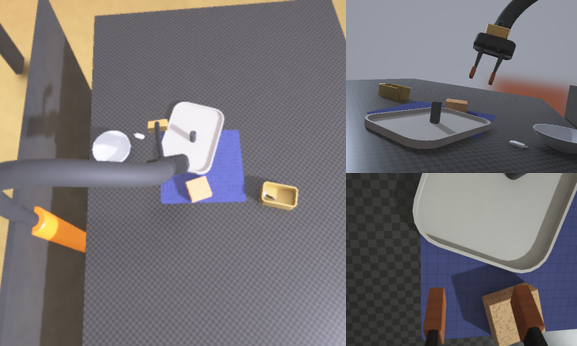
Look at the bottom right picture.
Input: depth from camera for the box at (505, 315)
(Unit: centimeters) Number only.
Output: 21.0
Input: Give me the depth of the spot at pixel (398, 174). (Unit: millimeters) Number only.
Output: 190
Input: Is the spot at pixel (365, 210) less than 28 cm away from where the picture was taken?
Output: Yes
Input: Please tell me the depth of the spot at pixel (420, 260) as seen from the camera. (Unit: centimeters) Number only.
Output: 21.0
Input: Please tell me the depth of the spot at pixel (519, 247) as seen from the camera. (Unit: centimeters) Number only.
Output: 22.6
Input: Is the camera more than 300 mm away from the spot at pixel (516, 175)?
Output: No
